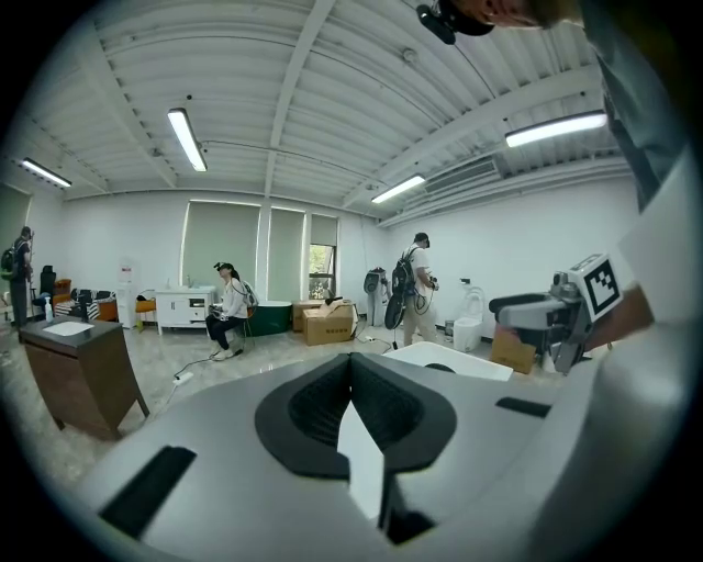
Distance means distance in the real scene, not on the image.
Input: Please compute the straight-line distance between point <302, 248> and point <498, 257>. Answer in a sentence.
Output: I get 3.82 meters.
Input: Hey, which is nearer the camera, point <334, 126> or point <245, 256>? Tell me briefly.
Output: Point <334, 126>, by the look of it.
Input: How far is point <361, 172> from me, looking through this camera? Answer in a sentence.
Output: I'd estimate 2.57 meters.
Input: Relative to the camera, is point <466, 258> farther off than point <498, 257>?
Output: Yes.
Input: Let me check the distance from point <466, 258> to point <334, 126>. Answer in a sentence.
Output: My estimate is 3.00 meters.
